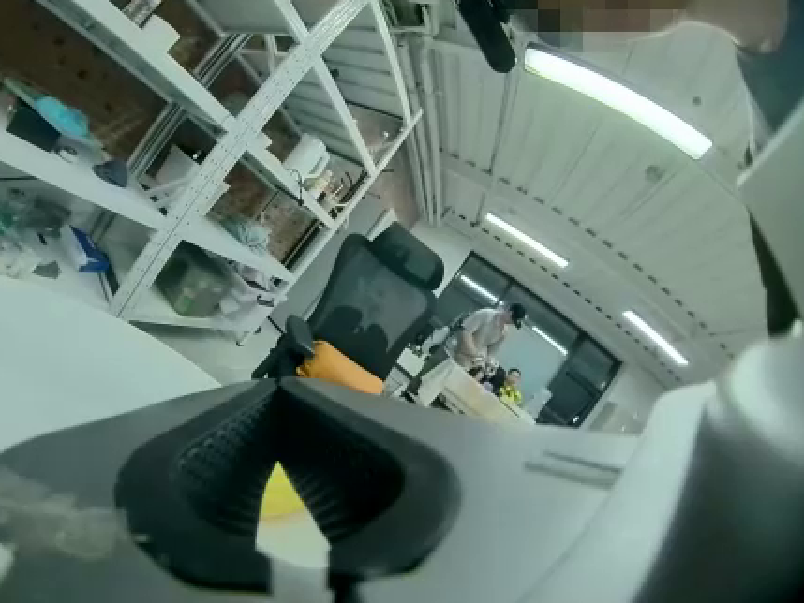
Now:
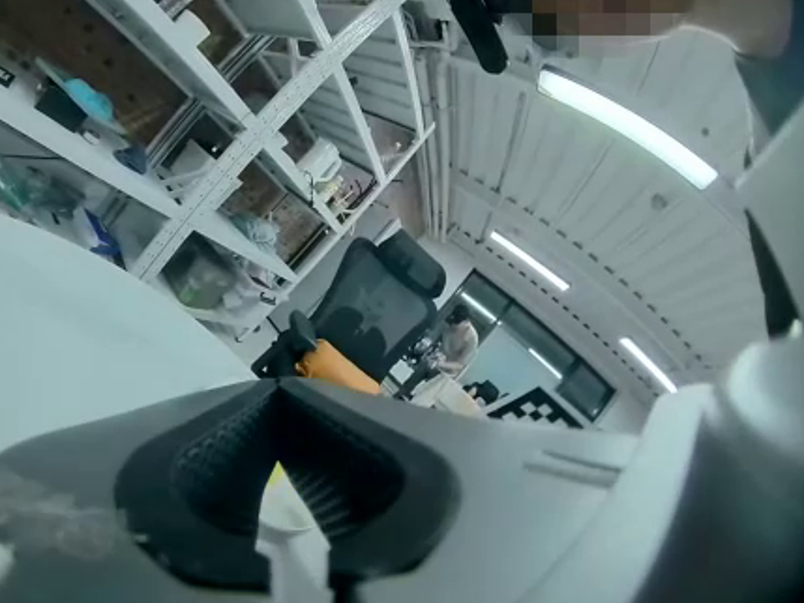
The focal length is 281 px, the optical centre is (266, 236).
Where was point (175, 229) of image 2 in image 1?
[162, 240]
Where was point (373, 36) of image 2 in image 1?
[352, 25]
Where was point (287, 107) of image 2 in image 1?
[268, 106]
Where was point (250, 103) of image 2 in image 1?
[229, 105]
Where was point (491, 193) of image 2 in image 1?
[484, 175]
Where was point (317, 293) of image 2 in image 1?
[314, 292]
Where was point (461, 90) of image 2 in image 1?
[446, 74]
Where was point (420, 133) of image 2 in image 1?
[408, 121]
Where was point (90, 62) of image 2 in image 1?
[64, 76]
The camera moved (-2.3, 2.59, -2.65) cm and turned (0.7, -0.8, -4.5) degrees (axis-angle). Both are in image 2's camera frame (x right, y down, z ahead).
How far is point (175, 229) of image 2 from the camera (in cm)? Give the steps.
Match in image 1: (162, 240)
Lens distortion: small
With the camera's turn undone = (162, 240) rotated by (-0.7, 0.8, 4.5) degrees = (166, 235)
Disparity in x = 166 - 175 = -9 px, too small to triangulate
Estimated depth ~ 100.8 cm
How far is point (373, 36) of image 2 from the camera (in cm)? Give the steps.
Match in image 1: (352, 25)
Lens distortion: too large to triangulate
Estimated depth ~ 121.1 cm
